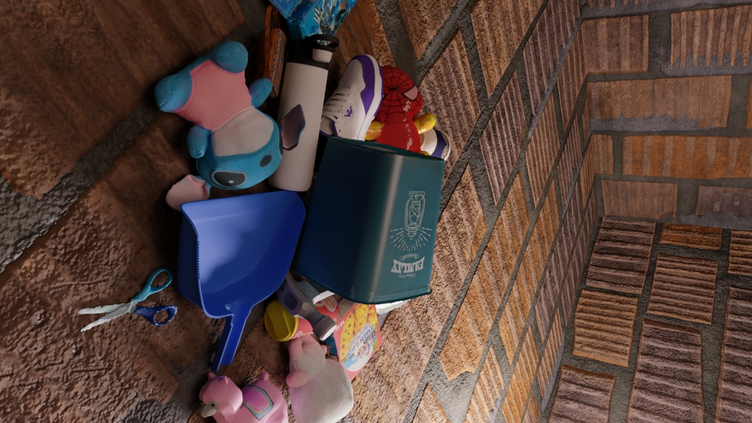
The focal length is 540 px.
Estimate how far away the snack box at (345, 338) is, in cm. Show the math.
Edge pixels: (350, 301), (350, 380)
True size parallel to the image plane ≈ 15.5 cm
Size in the image = 380 - 301 = 79 px
Depth = focal length × true size / size in the image = 540 × 15.5 / 79 = 105.9 cm
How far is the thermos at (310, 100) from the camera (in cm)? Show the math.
Edge pixels: (317, 34), (287, 190)
True size parallel to the image plane ≈ 24.0 cm
Size in the image = √((317 - 287)² + (190 - 34)²) = 159 px
Depth = focal length × true size / size in the image = 540 × 24.0 / 159 = 81.5 cm
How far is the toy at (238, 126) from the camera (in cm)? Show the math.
Edge pixels: (230, 41), (230, 189)
True size parallel to the image plane ≈ 19.4 cm
Size in the image = 189 - 41 = 148 px
Depth = focal length × true size / size in the image = 540 × 19.4 / 148 = 70.8 cm
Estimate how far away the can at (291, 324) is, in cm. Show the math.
Edge pixels: (270, 302), (315, 334)
True size parallel to the image plane ≈ 9.3 cm
Size in the image = √((315 - 270)² + (334 - 302)²) = 55 px
Depth = focal length × true size / size in the image = 540 × 9.3 / 55 = 91.3 cm
